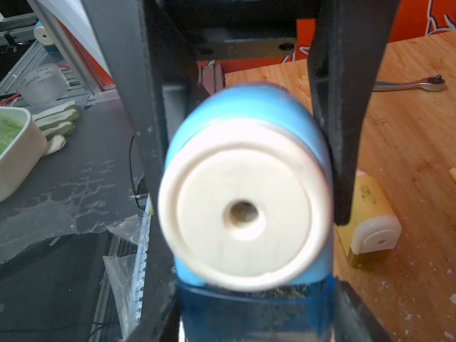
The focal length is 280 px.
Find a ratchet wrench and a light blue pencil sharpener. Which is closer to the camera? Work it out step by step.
Ratchet wrench: pixel (430, 83), depth ≈ 51.5 cm
Light blue pencil sharpener: pixel (246, 190), depth ≈ 7.2 cm
Comparison: 7.2 < 51.5
Closer: light blue pencil sharpener
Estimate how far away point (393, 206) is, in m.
0.376
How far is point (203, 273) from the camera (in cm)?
7.9
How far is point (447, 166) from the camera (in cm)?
40.9
